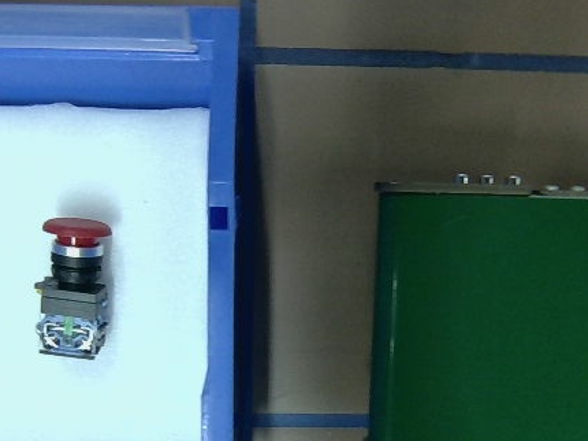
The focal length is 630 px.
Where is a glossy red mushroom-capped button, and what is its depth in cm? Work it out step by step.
Location: (82, 233)
Opposite edges: (51, 232), (111, 232)
Size in pixels = 111 - 51 = 60 px
Real size ~ 3.3 cm
Depth = focal length * real size / size in pixels = 630 * 3.3 / 60 = 34.6 cm
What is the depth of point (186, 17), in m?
0.34
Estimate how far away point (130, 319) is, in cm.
39.3
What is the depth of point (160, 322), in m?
0.39
